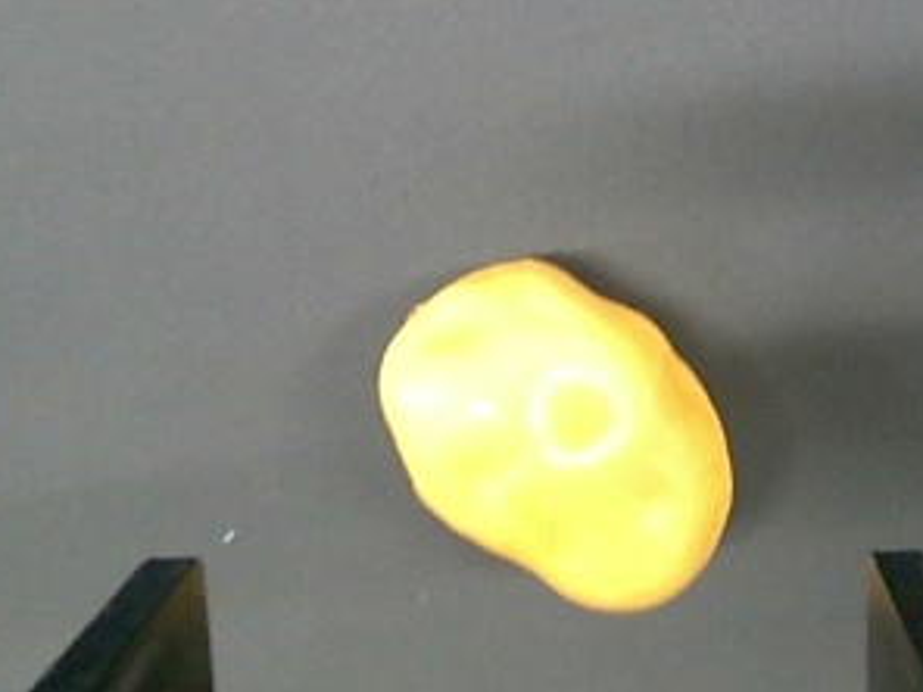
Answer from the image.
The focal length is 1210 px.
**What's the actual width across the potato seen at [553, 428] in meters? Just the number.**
0.092

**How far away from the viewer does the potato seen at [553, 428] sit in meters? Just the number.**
0.276

